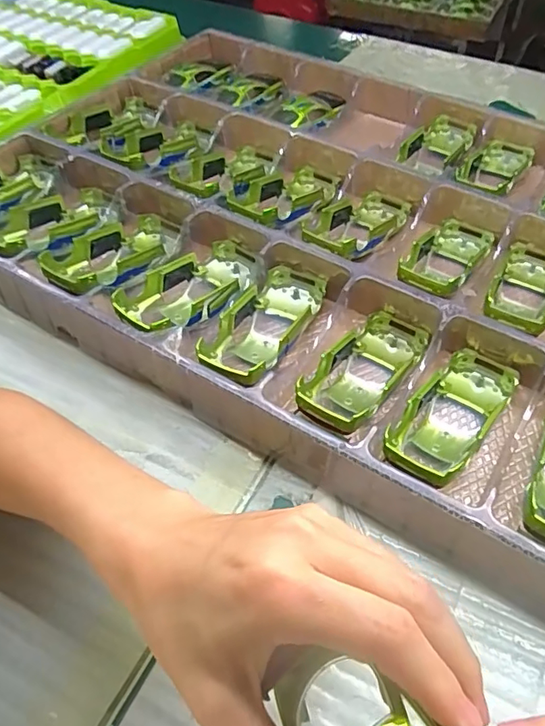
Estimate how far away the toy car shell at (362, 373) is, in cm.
39.2
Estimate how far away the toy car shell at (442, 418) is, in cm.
36.7
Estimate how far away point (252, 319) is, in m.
0.40
